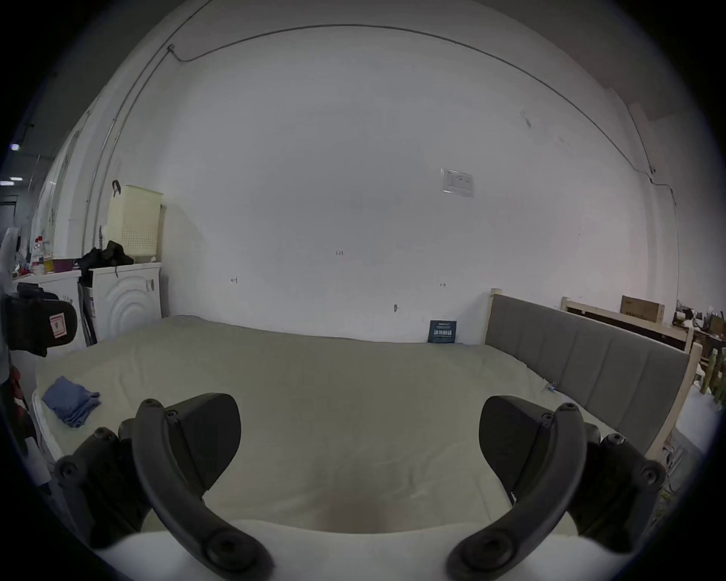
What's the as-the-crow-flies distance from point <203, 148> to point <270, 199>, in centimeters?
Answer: ~78.0 centimeters
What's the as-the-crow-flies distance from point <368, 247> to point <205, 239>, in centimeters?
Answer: ~106.0 centimeters
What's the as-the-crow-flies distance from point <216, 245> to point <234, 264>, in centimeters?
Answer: ~19.3 centimeters
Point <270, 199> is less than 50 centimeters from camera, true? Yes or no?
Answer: no
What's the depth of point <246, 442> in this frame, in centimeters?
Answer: ~36.1 centimeters
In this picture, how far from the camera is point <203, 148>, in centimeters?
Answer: ~103.1 centimeters
